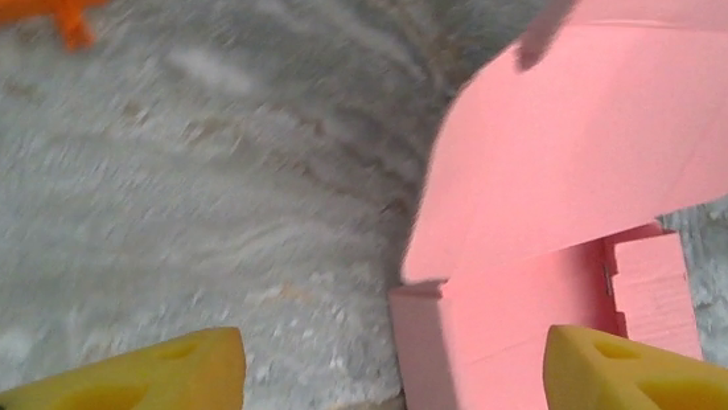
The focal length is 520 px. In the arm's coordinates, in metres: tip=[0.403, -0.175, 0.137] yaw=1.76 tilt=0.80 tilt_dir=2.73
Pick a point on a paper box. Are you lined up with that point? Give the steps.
Paper box: at (591, 148)
Where the gripper would land, going straight down: (231, 305)
Offset right in the image ≈ 0.114 m
Offset up in the image ≈ 0.059 m
Image right, in the arm's axes = (cos(yaw), sin(yaw)) = (cos(1.76), sin(1.76)) = (-0.188, 0.982)
Image up, in the arm's axes = (-sin(yaw), cos(yaw)) = (-0.982, -0.188)
Move = offset right × image right + offset up × image up = 0.114 × (-0.188, 0.982) + 0.059 × (-0.982, -0.188) = (-0.079, 0.101) m
Goal = tip + move = (0.403, -0.175) + (-0.079, 0.101) = (0.324, -0.074) m
Length of the move = √((-0.079)² + 0.101²) = 0.128 m
Lined up (within 0.02 m)? 0.128 ≥ 0.02, so no
